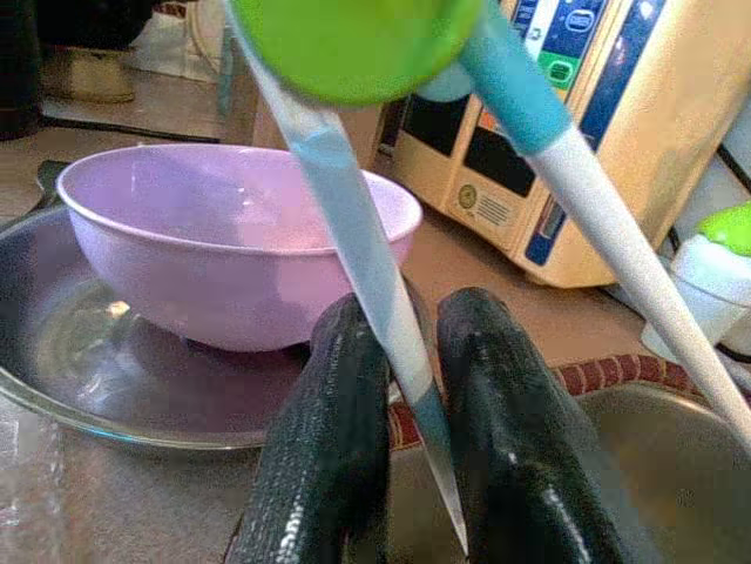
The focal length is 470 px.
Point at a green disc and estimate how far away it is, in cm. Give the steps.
Pixel: (343, 52)
Endpoints: (257, 52), (458, 52)
Size in the image = 458 - 257 = 201 px
Real size ≈ 2.2 cm
Distance = focal length · real size / size in the image = 470 · 2.2 / 201 = 5.1 cm
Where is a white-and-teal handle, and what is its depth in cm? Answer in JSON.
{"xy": [512, 87], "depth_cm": 5.4}
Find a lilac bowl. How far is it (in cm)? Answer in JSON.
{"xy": [202, 202], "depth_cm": 23.6}
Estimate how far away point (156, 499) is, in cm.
14.1
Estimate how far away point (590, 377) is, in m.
0.280
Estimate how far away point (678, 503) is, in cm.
30.4
